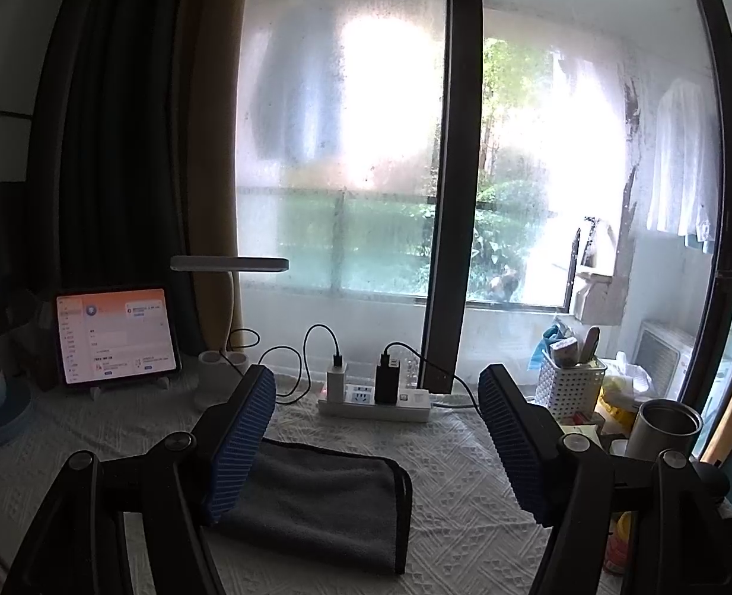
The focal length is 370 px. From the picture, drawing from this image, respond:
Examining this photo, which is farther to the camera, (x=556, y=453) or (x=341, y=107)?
(x=341, y=107)

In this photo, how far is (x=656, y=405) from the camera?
323 mm

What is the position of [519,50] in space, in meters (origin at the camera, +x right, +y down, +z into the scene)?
(0.324, -0.515, 0.592)

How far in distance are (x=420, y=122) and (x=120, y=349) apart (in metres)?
0.735

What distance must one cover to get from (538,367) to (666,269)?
0.506 m

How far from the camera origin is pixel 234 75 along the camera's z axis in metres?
0.518

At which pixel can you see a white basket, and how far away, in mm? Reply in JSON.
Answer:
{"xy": [569, 388], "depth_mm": 521}

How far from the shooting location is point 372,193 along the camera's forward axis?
2.381 feet

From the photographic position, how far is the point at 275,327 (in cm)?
80.7

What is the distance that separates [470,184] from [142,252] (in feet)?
2.192

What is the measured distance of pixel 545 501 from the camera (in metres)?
0.062

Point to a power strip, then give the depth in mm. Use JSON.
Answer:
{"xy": [376, 400], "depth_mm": 600}

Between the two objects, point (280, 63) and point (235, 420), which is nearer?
point (235, 420)

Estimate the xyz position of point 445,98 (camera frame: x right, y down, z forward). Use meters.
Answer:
(0.159, -0.396, 0.643)

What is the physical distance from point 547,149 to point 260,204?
24.45 inches

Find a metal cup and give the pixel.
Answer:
(664, 430)

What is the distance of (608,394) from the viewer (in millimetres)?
500

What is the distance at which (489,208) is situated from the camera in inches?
27.26

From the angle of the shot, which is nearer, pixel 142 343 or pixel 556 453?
pixel 556 453

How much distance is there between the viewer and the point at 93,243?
61.5 cm
